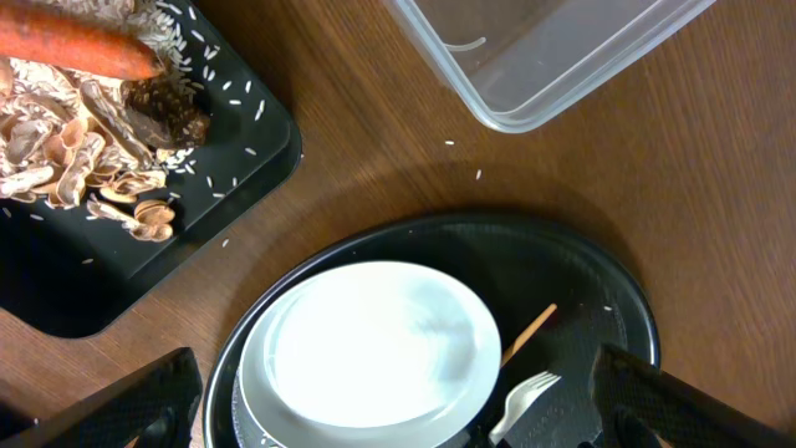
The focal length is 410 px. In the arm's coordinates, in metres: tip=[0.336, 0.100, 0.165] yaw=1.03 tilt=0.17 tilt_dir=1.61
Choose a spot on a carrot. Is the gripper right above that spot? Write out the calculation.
Carrot: pixel (45, 37)
Going straight down, the gripper lands at: (358, 179)
Offset right in the picture ~ -0.140 m
Offset up in the picture ~ 0.078 m
Picture right, in the arm's axes = (cos(yaw), sin(yaw)) = (cos(1.03), sin(1.03)) = (0.515, 0.857)
Picture up, in the arm's axes = (-sin(yaw), cos(yaw)) = (-0.857, 0.515)
Move = offset right * picture right + offset up * picture up = -0.140 * (0.515, 0.857) + 0.078 * (-0.857, 0.515) = (-0.139, -0.080) m
New position = tip + move = (0.336, 0.100) + (-0.139, -0.080) = (0.197, 0.020) m
Distance to move = sqrt((-0.139)**2 + (-0.080)**2) = 0.160 m
Lined up (within 0.02 m)? 0.160 >= 0.02, so no
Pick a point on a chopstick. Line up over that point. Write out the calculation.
Chopstick: pixel (549, 311)
Going straight down, the gripper lands at: (358, 179)
Offset right in the picture ~ 0.146 m
Offset up in the picture ~ -0.109 m
Picture right, in the arm's axes = (cos(yaw), sin(yaw)) = (cos(1.03), sin(1.03)) = (0.515, 0.857)
Picture up, in the arm's axes = (-sin(yaw), cos(yaw)) = (-0.857, 0.515)
Move = offset right * picture right + offset up * picture up = 0.146 * (0.515, 0.857) + (-0.109) * (-0.857, 0.515) = (0.169, 0.069) m
New position = tip + move = (0.336, 0.100) + (0.169, 0.069) = (0.505, 0.169) m
Distance to move = sqrt(0.169**2 + 0.069**2) = 0.183 m
Lined up before moving (within 0.02 m)? 0.183 >= 0.02, so no
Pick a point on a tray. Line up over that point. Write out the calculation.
Tray: pixel (65, 294)
Going straight down, the gripper lands at: (358, 179)
Offset right in the picture ~ -0.184 m
Offset up in the picture ~ -0.065 m
Picture right, in the arm's axes = (cos(yaw), sin(yaw)) = (cos(1.03), sin(1.03)) = (0.515, 0.857)
Picture up, in the arm's axes = (-sin(yaw), cos(yaw)) = (-0.857, 0.515)
Move = offset right * picture right + offset up * picture up = -0.184 * (0.515, 0.857) + (-0.065) * (-0.857, 0.515) = (-0.039, -0.191) m
New position = tip + move = (0.336, 0.100) + (-0.039, -0.191) = (0.297, -0.091) m
Distance to move = sqrt((-0.039)**2 + (-0.191)**2) = 0.195 m
Lined up before moving (within 0.02 m)? 0.195 >= 0.02, so no
